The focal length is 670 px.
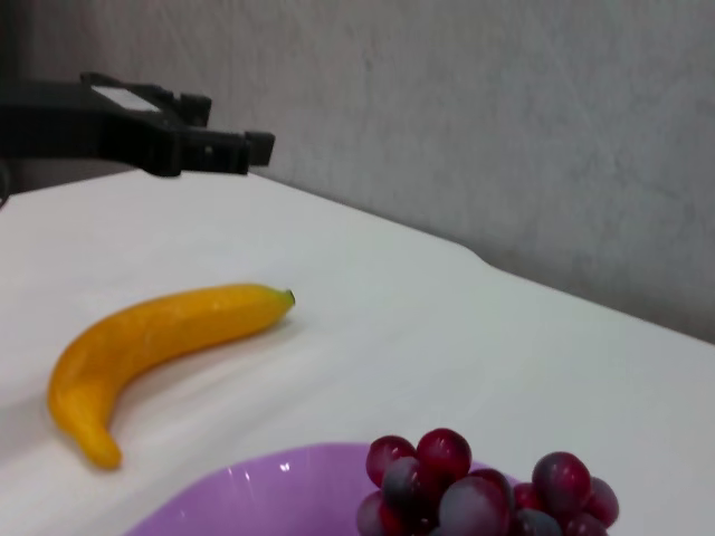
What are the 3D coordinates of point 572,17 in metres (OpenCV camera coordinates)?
(0.165, -0.201, 0.544)

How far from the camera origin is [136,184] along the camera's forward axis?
0.755m

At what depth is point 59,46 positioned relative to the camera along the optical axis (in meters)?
1.055

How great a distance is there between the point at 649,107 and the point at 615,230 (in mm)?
103

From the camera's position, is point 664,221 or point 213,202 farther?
point 213,202

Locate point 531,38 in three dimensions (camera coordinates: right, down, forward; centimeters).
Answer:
(13.9, -19.3, 57.0)

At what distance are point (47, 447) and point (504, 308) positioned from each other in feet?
1.120

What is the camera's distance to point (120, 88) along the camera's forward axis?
1.207ft

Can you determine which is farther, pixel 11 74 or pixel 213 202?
pixel 11 74

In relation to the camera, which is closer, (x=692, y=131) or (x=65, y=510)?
(x=65, y=510)

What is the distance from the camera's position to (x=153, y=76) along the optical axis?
3.028ft

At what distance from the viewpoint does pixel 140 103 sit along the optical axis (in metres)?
0.358

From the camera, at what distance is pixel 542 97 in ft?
1.898

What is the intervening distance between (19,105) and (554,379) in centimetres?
35.0

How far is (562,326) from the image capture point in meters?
0.523

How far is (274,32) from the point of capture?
2.482 ft

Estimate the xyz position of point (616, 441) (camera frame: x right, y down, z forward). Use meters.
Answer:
(0.145, 0.100, 0.395)

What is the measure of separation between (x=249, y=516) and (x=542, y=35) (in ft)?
1.455

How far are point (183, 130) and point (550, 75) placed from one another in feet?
1.139

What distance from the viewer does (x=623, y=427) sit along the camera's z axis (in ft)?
1.340

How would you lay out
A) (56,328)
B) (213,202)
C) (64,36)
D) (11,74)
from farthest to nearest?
1. (11,74)
2. (64,36)
3. (213,202)
4. (56,328)

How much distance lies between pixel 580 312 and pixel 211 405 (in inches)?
12.05

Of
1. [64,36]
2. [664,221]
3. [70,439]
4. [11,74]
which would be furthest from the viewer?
[11,74]
